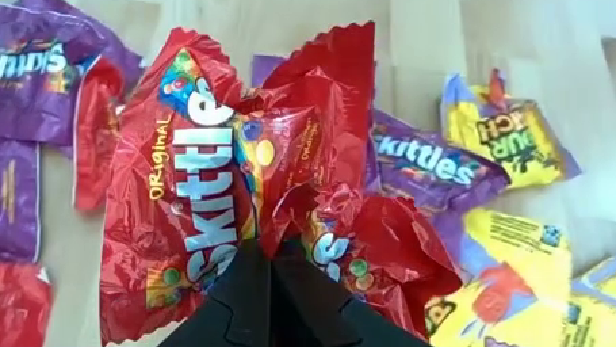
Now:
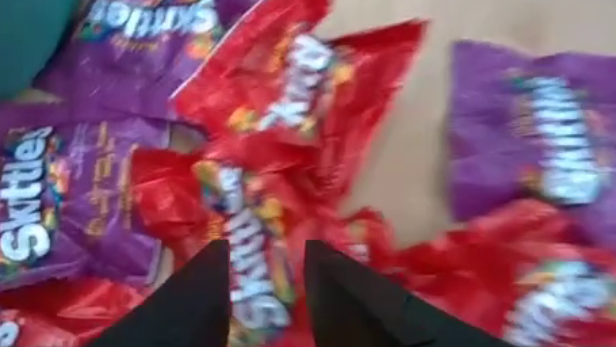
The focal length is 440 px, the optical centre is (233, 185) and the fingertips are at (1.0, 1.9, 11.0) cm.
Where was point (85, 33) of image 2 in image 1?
out of view
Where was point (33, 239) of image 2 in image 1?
out of view
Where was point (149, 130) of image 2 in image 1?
[23, 149]
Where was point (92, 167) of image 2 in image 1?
out of view
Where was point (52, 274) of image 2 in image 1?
out of view
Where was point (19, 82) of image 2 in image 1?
out of view
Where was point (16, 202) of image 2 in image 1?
out of view
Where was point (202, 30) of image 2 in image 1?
[56, 70]
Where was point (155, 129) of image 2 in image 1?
[27, 148]
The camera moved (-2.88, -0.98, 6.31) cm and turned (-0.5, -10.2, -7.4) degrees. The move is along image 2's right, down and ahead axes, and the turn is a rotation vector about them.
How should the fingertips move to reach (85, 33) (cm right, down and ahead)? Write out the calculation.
Same point in image 1: out of view, so can't triangulate
Depth by eye ≈ 17.8 cm
Right of the camera = (x - centre x) · depth / focal length = (85 - 233) · 17.8 / 440 = -6.0 cm
Down from the camera = (y - centre y) · depth / focal length = (33 - 185) · 17.8 / 440 = -6.1 cm
From the fingertips = (right, down, depth) - fingertips = (-6.0, -6.1, 17.8) - (1.0, 1.9, 11.0) = (-7.0, -8.0, 6.8) cm
Would the fingertips close on that exact spot? no
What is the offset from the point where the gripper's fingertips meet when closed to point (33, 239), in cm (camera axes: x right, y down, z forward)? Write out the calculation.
Same point in image 1: out of view, so can't triangulate
Depth by eye ≈ 13.9 cm
Right of the camera = (x - centre x) · depth / focal length = (33 - 233) · 13.9 / 440 = -6.3 cm
Down from the camera = (y - centre y) · depth / focal length = (239 - 185) · 13.9 / 440 = 1.7 cm
From the fingertips = (right, down, depth) - fingertips = (-6.3, 1.7, 13.9) - (1.0, 1.9, 11.0) = (-7.3, -0.2, 2.9) cm
Would the fingertips close on that exact spot? no
